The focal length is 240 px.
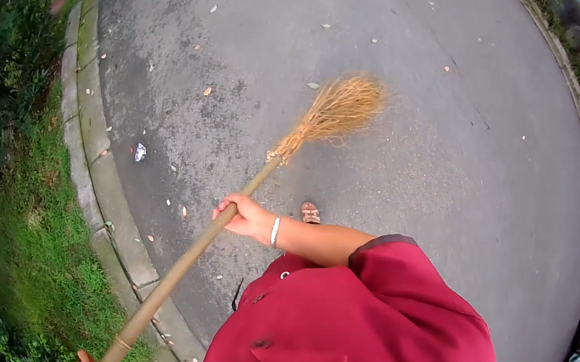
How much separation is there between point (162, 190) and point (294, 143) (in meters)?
0.980

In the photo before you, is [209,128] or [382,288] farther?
[209,128]

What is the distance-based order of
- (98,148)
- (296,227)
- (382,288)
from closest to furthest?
(382,288) < (296,227) < (98,148)

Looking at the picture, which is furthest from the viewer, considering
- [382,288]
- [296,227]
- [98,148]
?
[98,148]

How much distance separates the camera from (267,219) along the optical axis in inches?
17.60

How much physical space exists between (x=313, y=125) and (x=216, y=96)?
0.730m

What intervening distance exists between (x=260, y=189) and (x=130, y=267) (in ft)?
3.482

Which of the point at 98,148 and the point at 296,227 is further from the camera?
the point at 98,148

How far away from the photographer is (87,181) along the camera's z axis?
4.074 feet

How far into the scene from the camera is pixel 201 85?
1.346m

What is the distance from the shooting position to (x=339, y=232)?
0.376 m

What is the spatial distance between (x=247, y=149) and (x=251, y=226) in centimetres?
93.0

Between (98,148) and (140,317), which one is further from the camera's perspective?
(98,148)

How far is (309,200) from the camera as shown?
52.60 inches

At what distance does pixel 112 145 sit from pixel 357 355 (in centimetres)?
174.9

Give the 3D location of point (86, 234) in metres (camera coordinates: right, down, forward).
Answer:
(-1.381, 0.333, 1.186)

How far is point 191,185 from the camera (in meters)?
1.339

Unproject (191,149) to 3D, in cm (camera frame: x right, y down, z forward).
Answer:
(-57.7, -19.2, 134.2)

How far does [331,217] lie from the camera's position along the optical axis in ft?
4.304

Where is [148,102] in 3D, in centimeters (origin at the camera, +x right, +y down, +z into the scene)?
(-90.8, -52.0, 131.7)

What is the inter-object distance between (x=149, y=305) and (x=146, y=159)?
130.1cm

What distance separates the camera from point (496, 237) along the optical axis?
1219mm

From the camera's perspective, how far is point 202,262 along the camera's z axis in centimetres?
131.7
